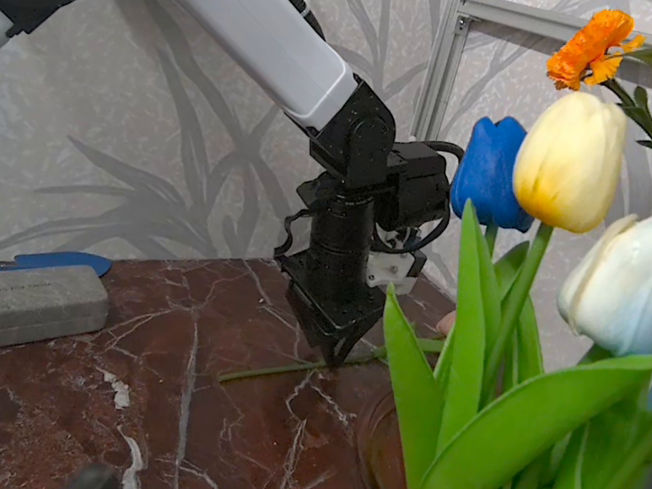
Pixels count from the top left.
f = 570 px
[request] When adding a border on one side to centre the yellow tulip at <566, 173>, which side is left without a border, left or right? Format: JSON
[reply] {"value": "left"}
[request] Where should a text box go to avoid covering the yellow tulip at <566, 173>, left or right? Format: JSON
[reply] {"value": "left"}
